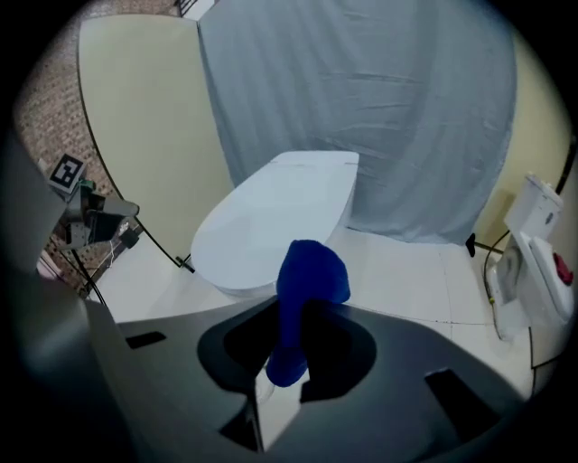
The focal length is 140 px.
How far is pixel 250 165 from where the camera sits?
0.990 m

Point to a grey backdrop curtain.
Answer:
(361, 100)

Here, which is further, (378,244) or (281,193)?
(378,244)

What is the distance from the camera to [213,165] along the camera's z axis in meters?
0.951

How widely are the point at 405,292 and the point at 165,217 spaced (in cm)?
142.0

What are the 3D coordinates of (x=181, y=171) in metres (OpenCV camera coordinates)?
(-0.728, -0.367, 0.723)

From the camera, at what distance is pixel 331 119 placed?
0.573m

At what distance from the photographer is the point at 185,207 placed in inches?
31.42

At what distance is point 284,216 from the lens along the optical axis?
0.321m

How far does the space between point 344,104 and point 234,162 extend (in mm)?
912

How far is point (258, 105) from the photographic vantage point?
66.6cm

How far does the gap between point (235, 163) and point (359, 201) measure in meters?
1.000

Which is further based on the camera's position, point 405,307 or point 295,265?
point 405,307

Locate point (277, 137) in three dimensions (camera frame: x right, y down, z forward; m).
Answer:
(-0.082, -0.553, 0.760)

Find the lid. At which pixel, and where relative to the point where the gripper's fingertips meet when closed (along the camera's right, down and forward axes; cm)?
(275,218), offset (-2.9, -7.3, 21.6)

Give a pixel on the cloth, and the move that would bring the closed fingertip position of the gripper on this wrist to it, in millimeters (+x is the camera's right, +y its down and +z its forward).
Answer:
(307, 275), offset (19, -18, -11)

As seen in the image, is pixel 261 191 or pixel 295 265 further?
pixel 261 191

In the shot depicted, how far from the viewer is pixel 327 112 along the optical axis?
0.560 m

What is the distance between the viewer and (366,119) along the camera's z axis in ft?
1.660

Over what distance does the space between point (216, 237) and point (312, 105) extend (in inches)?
29.96
